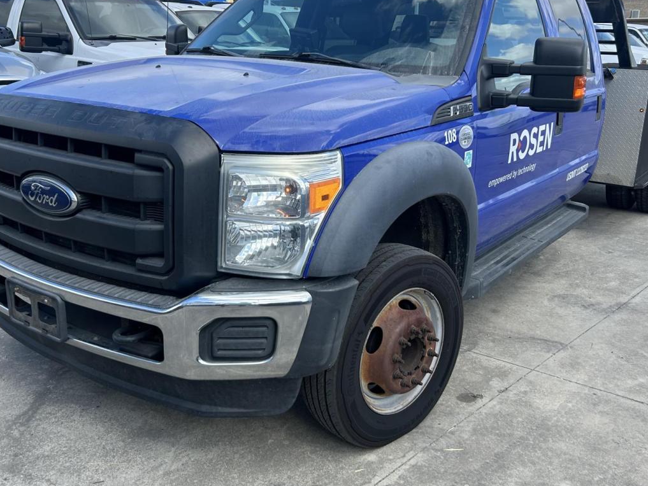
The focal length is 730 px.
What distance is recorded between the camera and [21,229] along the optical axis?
9.46 feet

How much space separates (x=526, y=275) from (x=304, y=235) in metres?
3.17

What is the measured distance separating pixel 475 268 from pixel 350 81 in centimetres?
138

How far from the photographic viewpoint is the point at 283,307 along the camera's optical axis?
2.33 m

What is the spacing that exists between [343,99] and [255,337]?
946 mm

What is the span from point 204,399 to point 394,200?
97cm

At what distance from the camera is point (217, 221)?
2356 millimetres

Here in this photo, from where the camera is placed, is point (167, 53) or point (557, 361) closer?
point (557, 361)

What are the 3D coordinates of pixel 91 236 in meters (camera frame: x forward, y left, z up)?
(2.50, 0.80, 0.02)

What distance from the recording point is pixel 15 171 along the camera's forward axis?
2744mm

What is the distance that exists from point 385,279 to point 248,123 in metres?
0.75

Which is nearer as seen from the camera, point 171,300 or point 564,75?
point 171,300

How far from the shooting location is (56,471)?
2.74m

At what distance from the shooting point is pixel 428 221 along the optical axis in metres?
3.29

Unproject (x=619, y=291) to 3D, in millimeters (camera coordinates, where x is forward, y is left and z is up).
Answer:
(4871, -1959, -320)

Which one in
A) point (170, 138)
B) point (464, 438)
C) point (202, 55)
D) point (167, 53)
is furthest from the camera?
point (167, 53)

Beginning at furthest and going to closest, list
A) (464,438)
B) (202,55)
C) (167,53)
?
(167,53) > (202,55) > (464,438)

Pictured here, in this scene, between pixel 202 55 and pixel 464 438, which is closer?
pixel 464 438

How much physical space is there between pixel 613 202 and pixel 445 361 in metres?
4.63

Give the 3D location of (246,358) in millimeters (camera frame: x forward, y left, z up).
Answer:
(2380, 252, -378)

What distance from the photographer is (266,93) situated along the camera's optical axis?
2637 millimetres

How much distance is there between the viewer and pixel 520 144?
3.85 meters

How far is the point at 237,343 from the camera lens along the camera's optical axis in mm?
2365
